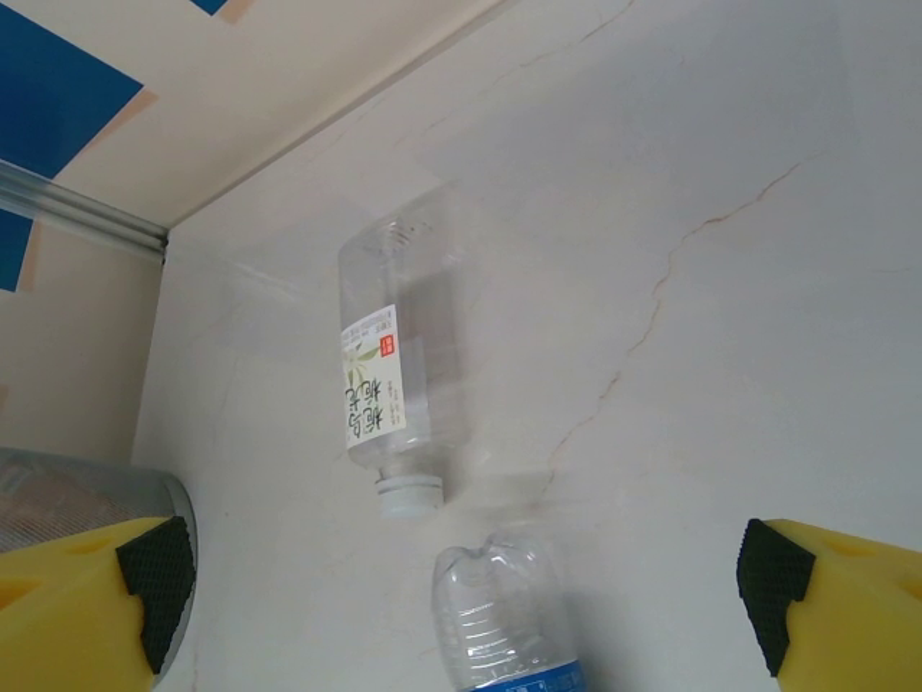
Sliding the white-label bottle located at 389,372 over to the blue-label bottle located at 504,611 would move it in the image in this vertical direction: down.
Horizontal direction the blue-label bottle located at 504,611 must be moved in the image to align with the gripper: left.
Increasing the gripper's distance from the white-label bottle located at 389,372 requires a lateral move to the right.
